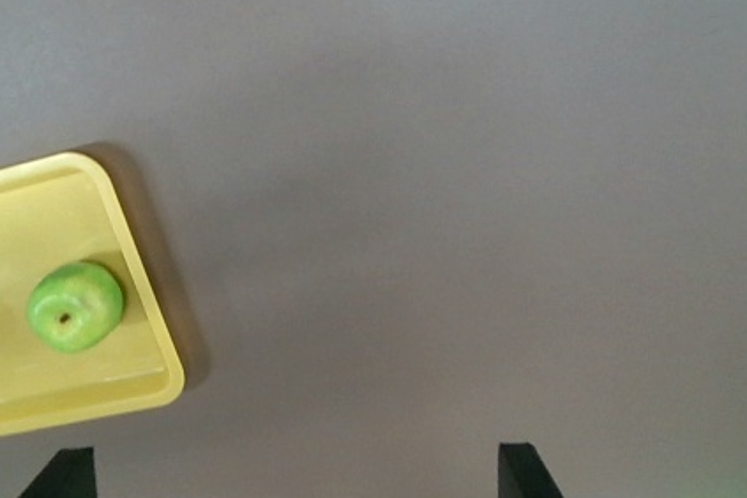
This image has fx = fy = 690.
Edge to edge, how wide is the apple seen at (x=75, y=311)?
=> 9 cm
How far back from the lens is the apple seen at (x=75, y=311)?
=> It's about 62 cm away.
